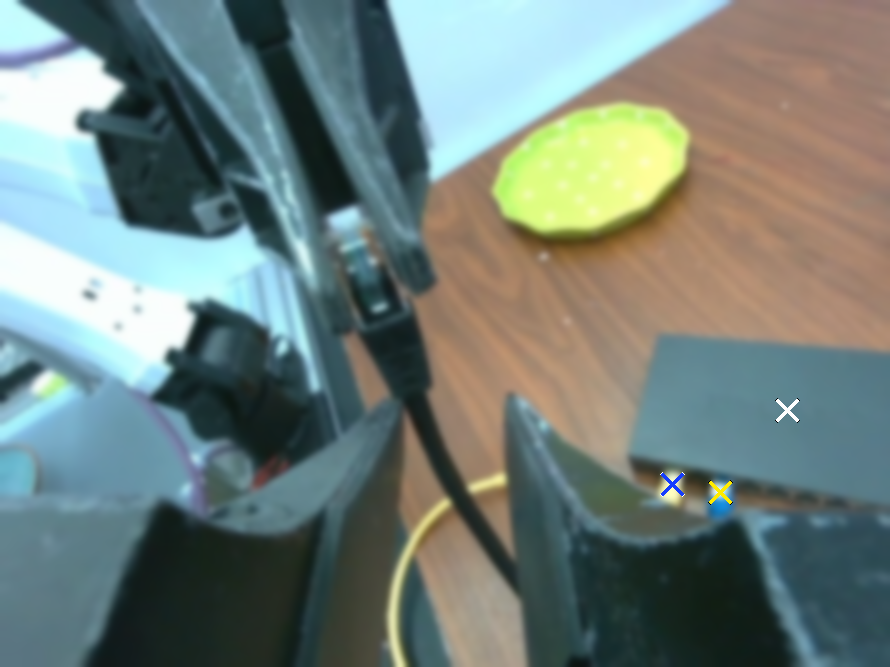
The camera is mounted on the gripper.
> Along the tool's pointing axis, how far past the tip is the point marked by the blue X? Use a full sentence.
Measured along the approach axis, the fingertips are short of the point marked by the blue X by 2.7in.
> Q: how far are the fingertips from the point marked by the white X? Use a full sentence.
The straight-line distance between the gripper tips and the point marked by the white X is 10.7in.
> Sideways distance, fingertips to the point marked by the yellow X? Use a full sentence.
Measured sideways from the fingers, the position of the point marked by the yellow X is 6.3in right.
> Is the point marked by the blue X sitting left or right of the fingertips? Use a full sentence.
The point marked by the blue X is positioned to the gripper's right.
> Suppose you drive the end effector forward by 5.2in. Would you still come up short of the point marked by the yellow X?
No.
